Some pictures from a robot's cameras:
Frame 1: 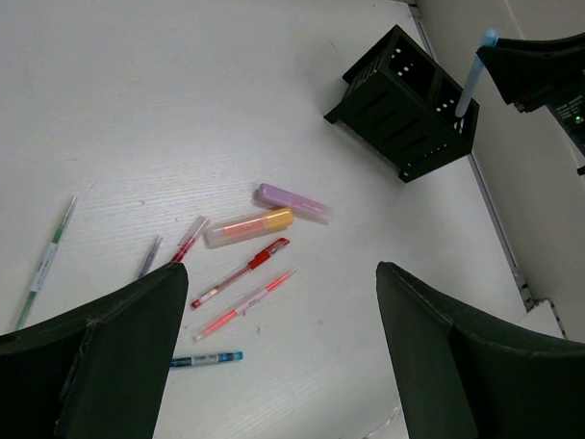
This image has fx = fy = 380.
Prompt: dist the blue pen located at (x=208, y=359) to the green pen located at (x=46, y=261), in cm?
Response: around 18.9cm

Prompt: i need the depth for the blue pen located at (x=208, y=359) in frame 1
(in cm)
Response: around 40.5cm

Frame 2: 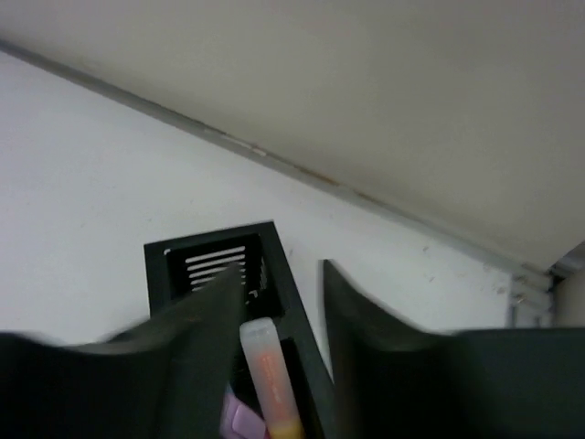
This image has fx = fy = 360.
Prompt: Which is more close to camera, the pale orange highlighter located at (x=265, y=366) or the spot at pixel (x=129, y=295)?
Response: the pale orange highlighter located at (x=265, y=366)

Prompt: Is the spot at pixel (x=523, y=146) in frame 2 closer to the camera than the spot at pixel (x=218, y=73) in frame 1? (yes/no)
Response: yes

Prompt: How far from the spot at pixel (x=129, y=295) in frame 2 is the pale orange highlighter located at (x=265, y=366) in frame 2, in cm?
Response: around 22.6cm

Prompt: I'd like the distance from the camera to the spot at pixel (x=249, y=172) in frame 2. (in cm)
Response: around 52.4cm

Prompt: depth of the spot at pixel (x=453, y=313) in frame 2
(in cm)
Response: around 41.7cm

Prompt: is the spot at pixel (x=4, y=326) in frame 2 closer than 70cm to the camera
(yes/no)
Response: yes

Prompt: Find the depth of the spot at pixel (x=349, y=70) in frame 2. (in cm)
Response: around 41.8cm

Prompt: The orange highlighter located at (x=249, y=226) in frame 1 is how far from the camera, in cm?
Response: around 46.6cm

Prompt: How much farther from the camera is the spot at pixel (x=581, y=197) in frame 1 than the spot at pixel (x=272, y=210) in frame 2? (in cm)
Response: 20.6cm

